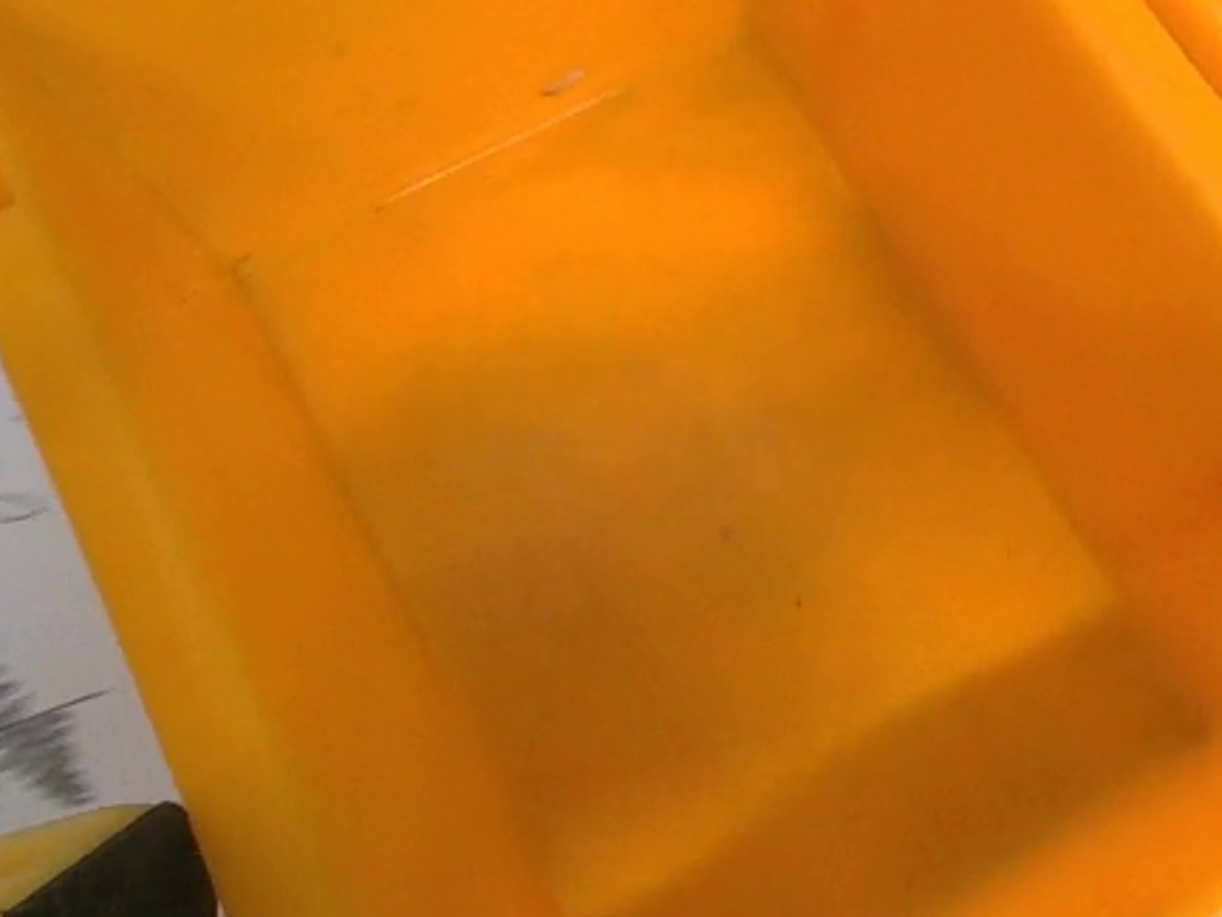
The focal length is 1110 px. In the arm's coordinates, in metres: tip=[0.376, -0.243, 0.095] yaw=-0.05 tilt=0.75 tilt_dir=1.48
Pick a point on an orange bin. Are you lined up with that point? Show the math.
Orange bin: at (762, 491)
Spot straight below the gripper: (720, 825)
Error right in the picture ~ 0.007 m
Error up in the picture ~ 0.051 m
Picture right, in the arm's axes = (cos(yaw), sin(yaw)) = (cos(-0.05), sin(-0.05)) = (0.999, -0.050)
Picture up, in the arm's axes = (-sin(yaw), cos(yaw)) = (0.050, 0.999)
Move = error right * picture right + error up * picture up = 0.007 * (0.999, -0.050) + 0.051 * (0.050, 0.999) = (0.010, 0.051) m
New position = tip + move = (0.376, -0.243) + (0.010, 0.051) = (0.386, -0.192) m
Distance to move = sqrt(0.010**2 + 0.051**2) = 0.052 m
Lined up (within 0.02 m)? 0.052 >= 0.02, so no
